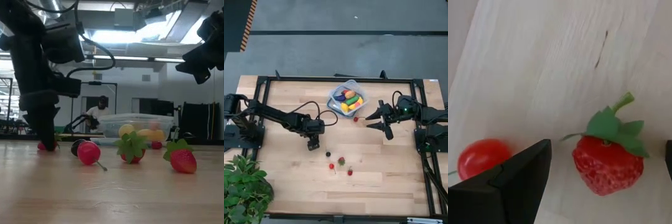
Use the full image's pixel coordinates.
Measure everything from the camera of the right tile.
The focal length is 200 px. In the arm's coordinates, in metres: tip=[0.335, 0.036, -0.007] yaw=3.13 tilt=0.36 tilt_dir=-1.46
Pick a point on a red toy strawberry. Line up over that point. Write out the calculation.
Red toy strawberry: pixel (606, 165)
Where the gripper would land: (603, 149)
Gap right in the image ≈ 0.001 m
Gap up in the image ≈ -0.003 m
Image right, in the arm's axes = (cos(yaw), sin(yaw)) = (cos(3.13), sin(3.13)) = (-1.000, 0.012)
Image up, in the arm's axes = (-sin(yaw), cos(yaw)) = (-0.012, -1.000)
Move = gap right × image right + gap up × image up = 0.001 × (-1.000, 0.012) + (-0.003) × (-0.012, -1.000) = (-0.001, 0.003) m
Goal = tip + move = (0.335, 0.036) + (-0.001, 0.003) = (0.334, 0.039) m
Distance to move = √((-0.001)² + 0.003²) = 0.003 m
Lined up before moving (within 0.02 m)? 0.003 < 0.02, so yes
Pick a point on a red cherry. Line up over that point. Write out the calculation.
Red cherry: pixel (482, 157)
Where the gripper would land: (603, 149)
Gap right in the image ≈ -0.057 m
Gap up in the image ≈ -0.001 m
Image right, in the arm's axes = (cos(yaw), sin(yaw)) = (cos(3.13), sin(3.13)) = (-1.000, 0.012)
Image up, in the arm's axes = (-sin(yaw), cos(yaw)) = (-0.012, -1.000)
Move = gap right × image right + gap up × image up = -0.057 × (-1.000, 0.012) + (-0.001) × (-0.012, -1.000) = (0.057, 0.000) m
Goal = tip + move = (0.335, 0.036) + (0.057, 0.000) = (0.392, 0.036) m
Distance to move = √(0.057² + 0.000²) = 0.057 m
Lined up before moving (within 0.02 m)? 0.057 ≥ 0.02, so no
